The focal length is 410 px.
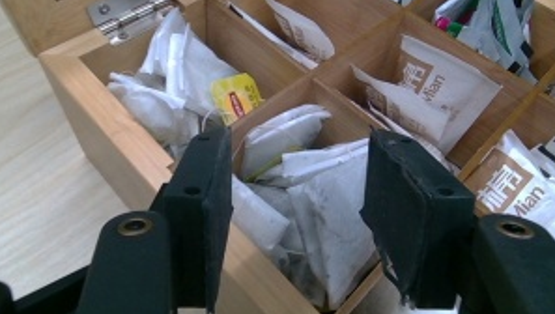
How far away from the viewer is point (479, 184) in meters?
0.175

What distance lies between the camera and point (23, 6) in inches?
6.03

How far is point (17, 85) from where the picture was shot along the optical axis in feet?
0.806

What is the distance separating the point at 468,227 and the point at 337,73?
0.388 feet

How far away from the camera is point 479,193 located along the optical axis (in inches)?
6.88

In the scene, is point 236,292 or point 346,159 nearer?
point 236,292

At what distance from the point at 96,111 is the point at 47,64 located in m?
0.034

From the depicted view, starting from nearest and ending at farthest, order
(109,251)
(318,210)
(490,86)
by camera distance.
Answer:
(109,251)
(318,210)
(490,86)

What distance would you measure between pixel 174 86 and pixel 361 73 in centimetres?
8.5

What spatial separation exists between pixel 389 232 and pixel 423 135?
114mm

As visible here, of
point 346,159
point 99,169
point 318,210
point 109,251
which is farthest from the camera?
point 99,169

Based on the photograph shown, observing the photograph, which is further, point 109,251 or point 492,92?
point 492,92

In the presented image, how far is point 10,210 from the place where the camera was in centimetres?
20.1

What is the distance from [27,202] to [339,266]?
0.168 m

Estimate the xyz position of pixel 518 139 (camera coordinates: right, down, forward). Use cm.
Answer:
(10.2, -0.8, 17.2)

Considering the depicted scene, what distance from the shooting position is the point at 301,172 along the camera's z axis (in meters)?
0.148

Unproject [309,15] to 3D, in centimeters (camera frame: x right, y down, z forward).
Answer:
(1.9, -8.5, 24.1)

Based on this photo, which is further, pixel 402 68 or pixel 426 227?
pixel 402 68

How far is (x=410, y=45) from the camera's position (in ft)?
0.635

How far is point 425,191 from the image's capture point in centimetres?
7.6

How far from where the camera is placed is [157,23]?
0.183 m

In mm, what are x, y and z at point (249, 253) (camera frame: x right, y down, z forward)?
(-9, 29, 125)

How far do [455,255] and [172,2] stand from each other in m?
0.169
